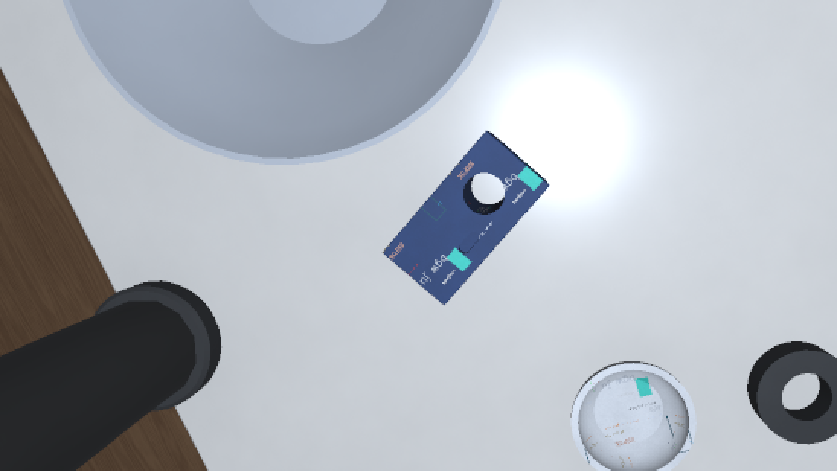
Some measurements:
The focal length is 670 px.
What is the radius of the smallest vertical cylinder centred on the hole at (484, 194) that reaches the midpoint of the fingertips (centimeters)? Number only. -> 4
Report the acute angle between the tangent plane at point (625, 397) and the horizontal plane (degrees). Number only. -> 0
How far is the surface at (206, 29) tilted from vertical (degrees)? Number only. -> 46
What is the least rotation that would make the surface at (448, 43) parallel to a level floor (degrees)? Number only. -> 48
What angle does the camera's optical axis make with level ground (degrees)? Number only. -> 78
